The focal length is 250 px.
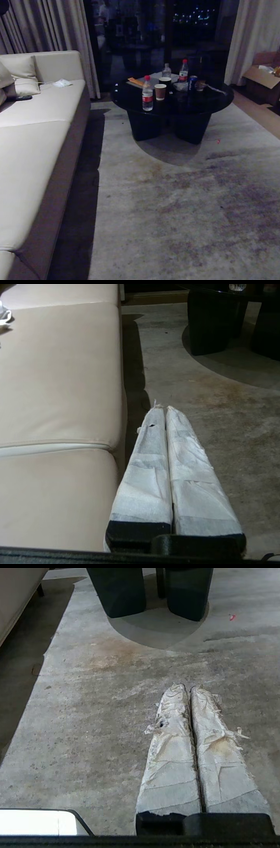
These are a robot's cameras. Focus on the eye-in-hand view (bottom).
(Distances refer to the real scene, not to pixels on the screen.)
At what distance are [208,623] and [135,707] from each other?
2.217ft

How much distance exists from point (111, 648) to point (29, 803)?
77.3 centimetres

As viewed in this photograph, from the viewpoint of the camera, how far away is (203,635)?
1238mm

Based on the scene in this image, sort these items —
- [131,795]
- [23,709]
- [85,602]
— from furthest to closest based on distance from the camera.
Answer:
[85,602]
[23,709]
[131,795]

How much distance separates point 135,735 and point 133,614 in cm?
85.7

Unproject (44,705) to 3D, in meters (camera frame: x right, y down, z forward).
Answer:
(-0.381, -0.009, 1.047)

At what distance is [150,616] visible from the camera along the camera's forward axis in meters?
1.430

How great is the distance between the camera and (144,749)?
84.1 cm

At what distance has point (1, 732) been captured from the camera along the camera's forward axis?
982 mm

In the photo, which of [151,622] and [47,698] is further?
[151,622]

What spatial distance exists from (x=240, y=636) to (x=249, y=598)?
42.1 cm

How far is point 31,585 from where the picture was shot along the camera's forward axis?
145.2cm

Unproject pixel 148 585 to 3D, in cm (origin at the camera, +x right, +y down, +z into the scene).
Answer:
(6.1, -84.4, 172.2)

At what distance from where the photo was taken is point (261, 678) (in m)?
0.978

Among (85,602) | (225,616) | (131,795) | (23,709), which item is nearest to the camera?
(131,795)

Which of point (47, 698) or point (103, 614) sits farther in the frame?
point (103, 614)

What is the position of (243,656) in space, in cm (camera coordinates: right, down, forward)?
(46.6, -23.4, 108.6)

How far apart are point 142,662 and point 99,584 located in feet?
1.615

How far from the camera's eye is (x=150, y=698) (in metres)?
0.993

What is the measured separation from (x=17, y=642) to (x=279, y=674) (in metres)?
1.310

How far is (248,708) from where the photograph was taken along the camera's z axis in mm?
886

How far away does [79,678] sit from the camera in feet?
3.714

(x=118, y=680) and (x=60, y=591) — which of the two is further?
(x=60, y=591)
